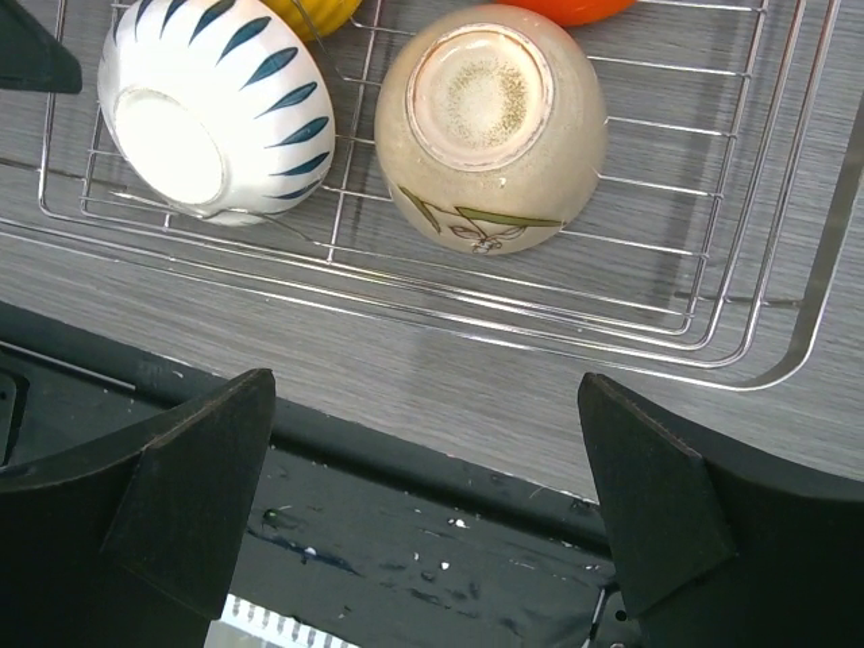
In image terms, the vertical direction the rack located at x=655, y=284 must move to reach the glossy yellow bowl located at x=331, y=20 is up.
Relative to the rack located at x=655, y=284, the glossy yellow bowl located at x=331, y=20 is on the left in the image.
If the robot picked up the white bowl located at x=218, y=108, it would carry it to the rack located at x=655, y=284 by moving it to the right in the frame.
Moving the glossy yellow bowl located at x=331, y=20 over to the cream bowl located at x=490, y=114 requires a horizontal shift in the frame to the right.
